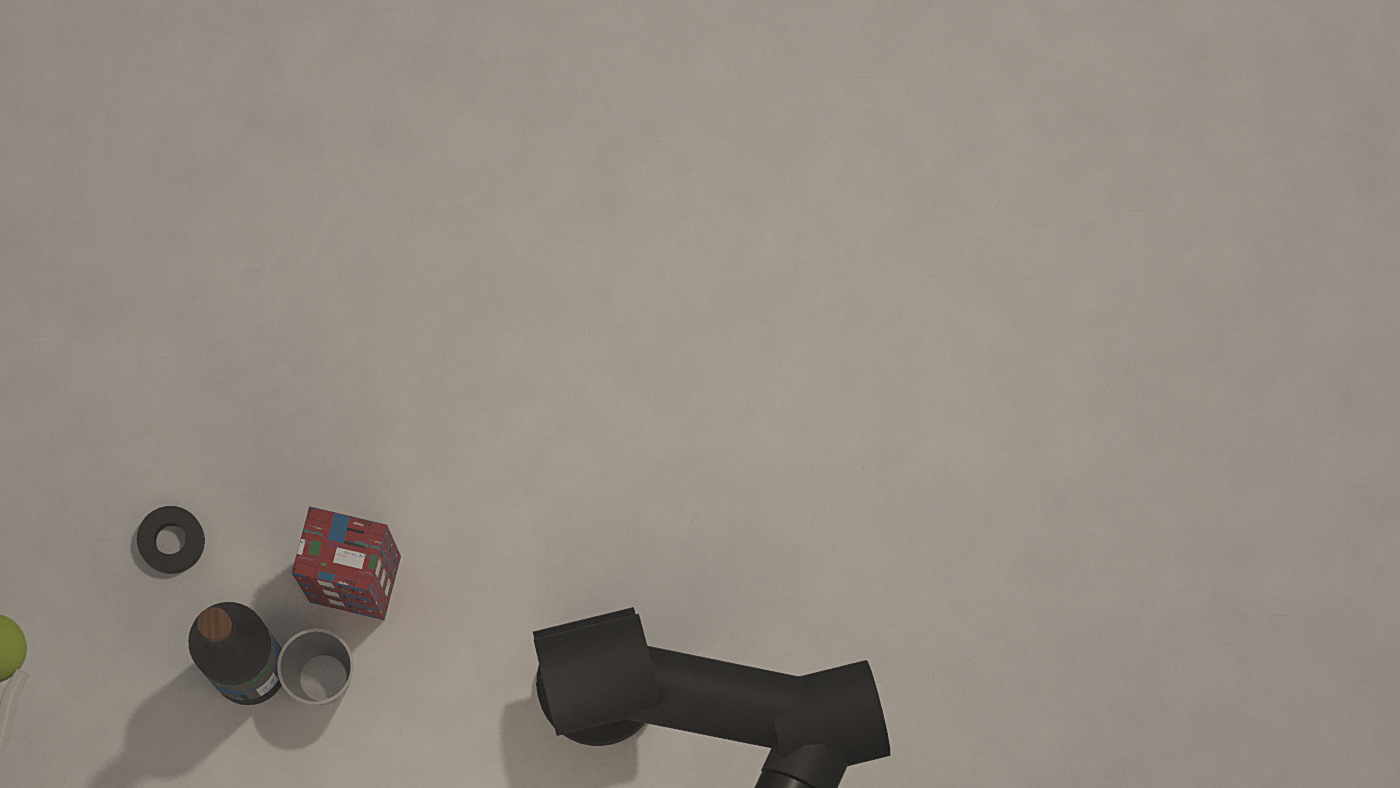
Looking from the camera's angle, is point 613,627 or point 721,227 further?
point 721,227

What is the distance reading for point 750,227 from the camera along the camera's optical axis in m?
4.204

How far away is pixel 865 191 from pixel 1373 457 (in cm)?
58.4

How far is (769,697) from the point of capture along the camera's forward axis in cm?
380.0

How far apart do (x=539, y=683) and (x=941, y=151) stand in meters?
0.691

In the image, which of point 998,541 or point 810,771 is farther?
point 998,541

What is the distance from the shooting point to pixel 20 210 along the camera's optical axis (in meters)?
4.209

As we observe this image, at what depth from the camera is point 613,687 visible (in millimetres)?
3760

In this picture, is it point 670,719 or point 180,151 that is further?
point 180,151

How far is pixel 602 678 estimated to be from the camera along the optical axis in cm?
375.7

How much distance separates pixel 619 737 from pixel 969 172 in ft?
2.259

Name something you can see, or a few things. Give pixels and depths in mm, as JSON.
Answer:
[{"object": "cup", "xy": [315, 667], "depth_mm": 4108}, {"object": "box", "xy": [346, 563], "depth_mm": 3944}]

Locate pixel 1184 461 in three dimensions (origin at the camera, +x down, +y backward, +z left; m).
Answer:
(0.068, -4.154, -0.491)

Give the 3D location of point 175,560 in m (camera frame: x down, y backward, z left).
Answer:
(0.167, -4.115, 0.527)

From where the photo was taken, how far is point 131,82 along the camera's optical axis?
13.900ft

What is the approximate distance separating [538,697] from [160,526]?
1.382ft

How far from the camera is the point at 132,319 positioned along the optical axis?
4186mm

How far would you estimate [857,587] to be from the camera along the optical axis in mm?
4128
